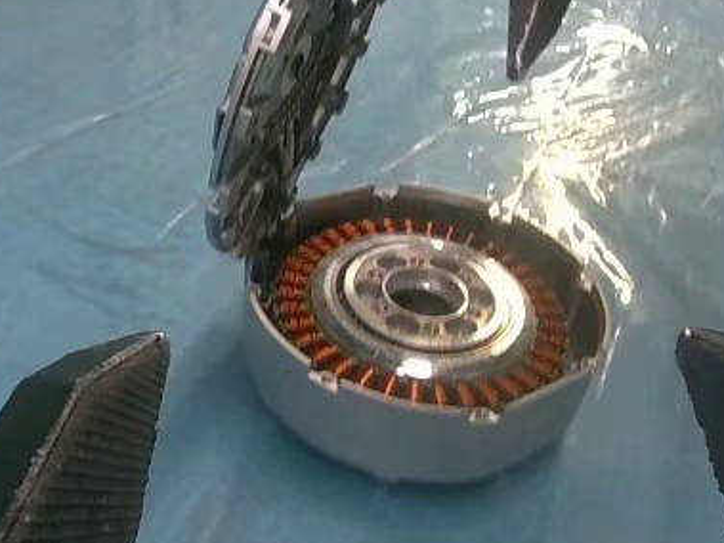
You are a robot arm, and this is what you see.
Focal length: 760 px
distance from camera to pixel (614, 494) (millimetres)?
Approximately 187 millimetres.

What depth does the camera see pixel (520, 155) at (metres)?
Approximately 0.337 metres.

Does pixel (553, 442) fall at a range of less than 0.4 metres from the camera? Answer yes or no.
Yes.

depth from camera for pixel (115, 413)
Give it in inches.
Approximately 3.2 inches.

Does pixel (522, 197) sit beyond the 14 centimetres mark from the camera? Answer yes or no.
Yes.

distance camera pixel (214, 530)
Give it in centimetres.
Approximately 16.3 centimetres.

